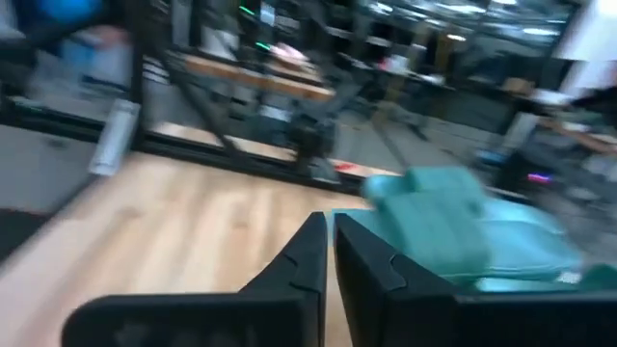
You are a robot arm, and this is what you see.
Q1. Could you work out the distance between pixel [598, 129] and the slides at pixel [463, 226]? Give it in mm. Number only.
A1. 3804

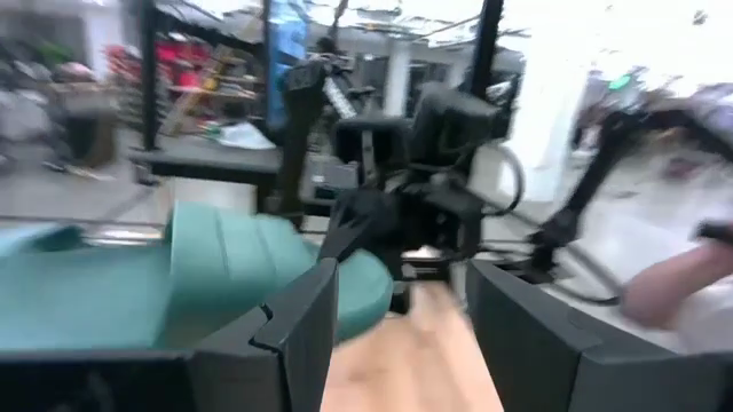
Q2. Could you work out the distance between pixel [561, 354] and pixel [604, 386]? Give it in mm. Number only.
A2. 9

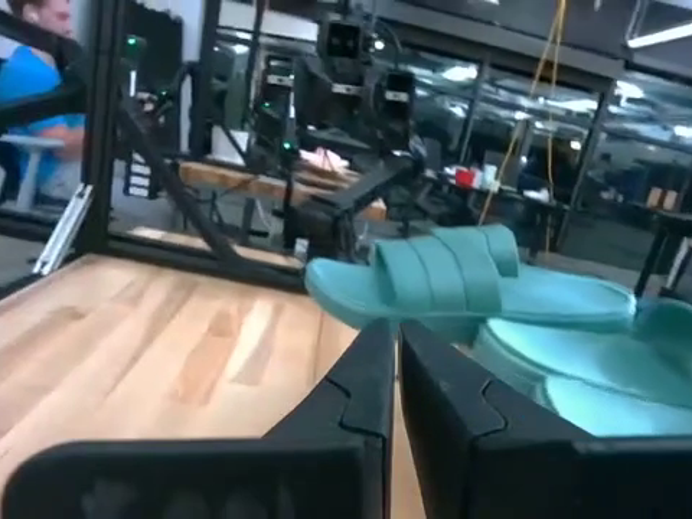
Q3. Could you work out the distance between pixel [575, 261] and the slides at pixel [508, 294]? Give it in mm. Number only.
A3. 4863

